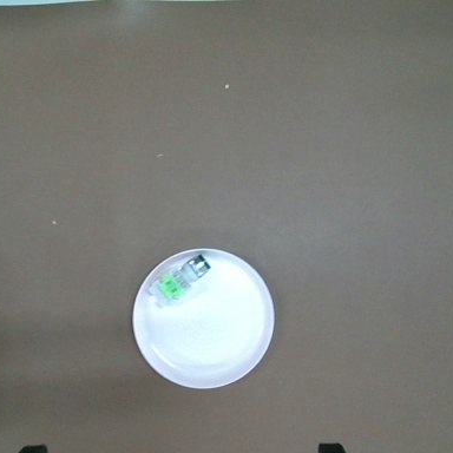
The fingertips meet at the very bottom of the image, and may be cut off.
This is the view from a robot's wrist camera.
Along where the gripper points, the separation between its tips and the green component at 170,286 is 0.426 m.
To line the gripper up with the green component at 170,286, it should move 0.040 m left and 0.009 m up.
